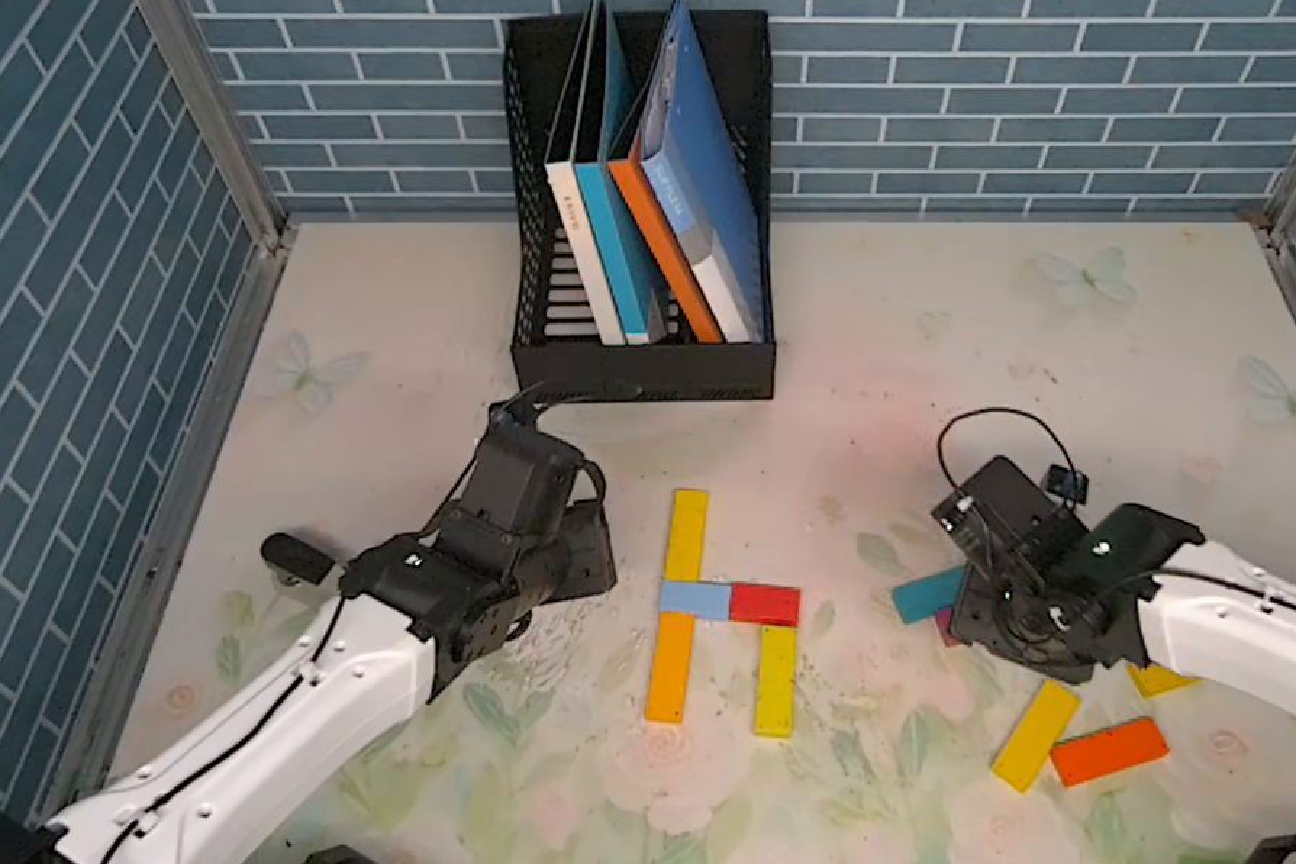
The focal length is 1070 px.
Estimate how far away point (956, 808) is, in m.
0.833
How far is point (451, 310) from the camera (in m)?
1.166
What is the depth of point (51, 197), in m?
0.886
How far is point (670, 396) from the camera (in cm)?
107.6
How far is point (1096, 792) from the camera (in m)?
0.840
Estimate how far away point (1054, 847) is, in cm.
81.8
